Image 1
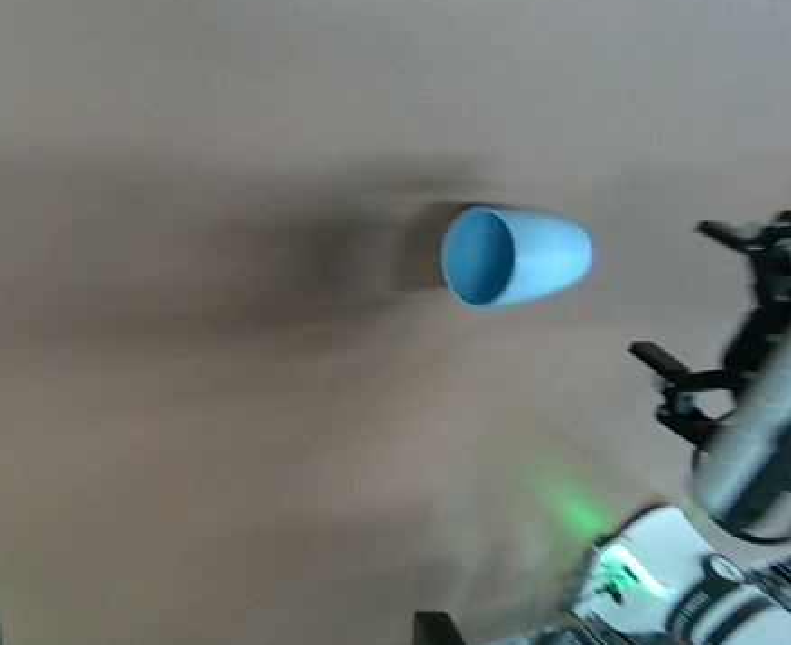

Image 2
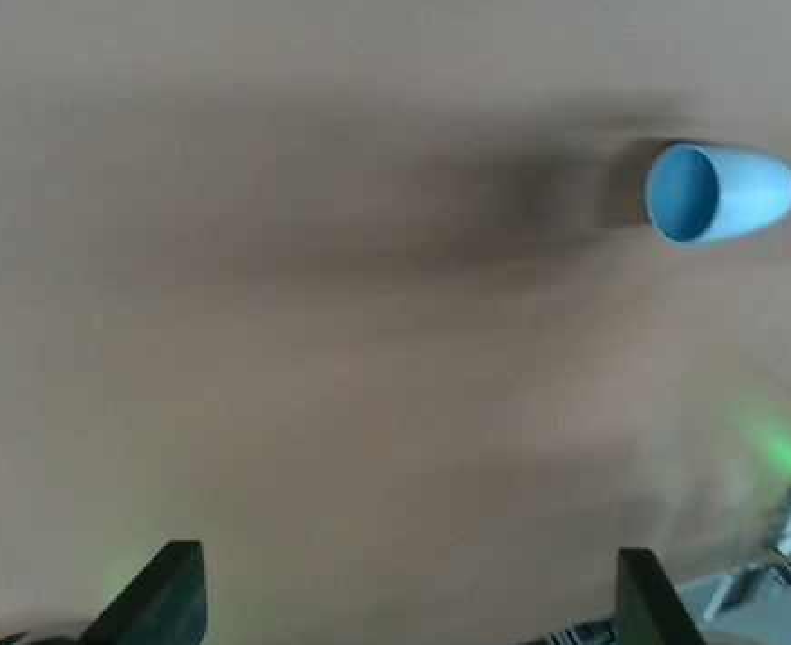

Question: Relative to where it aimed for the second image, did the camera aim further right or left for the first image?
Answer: right

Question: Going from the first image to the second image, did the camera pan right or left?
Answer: left

